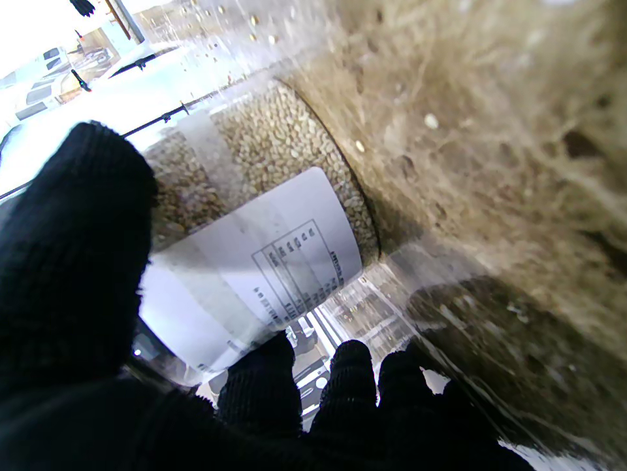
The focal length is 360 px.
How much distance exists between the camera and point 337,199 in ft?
0.339

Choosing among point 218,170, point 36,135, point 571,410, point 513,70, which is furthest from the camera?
point 36,135

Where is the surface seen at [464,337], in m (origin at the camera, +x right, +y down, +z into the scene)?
(0.043, 0.029, 0.099)

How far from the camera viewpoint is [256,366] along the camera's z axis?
0.389ft

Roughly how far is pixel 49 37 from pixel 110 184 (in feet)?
13.286

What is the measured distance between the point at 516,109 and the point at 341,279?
0.257 ft

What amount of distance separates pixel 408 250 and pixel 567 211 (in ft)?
0.176

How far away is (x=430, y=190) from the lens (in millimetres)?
74

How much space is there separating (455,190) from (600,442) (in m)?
0.059

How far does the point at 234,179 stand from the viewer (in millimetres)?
99

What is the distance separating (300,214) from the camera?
0.332 feet

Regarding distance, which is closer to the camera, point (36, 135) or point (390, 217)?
point (390, 217)

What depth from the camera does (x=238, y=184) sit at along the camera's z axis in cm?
9.9

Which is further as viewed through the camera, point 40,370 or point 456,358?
point 456,358

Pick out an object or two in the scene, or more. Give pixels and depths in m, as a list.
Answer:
- grain jar [277, 150]: 0.102 m

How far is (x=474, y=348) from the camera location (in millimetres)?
97

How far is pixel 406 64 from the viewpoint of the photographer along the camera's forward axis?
60 mm

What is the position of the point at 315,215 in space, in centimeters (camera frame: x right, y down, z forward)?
(0.1, -0.6, 10.2)
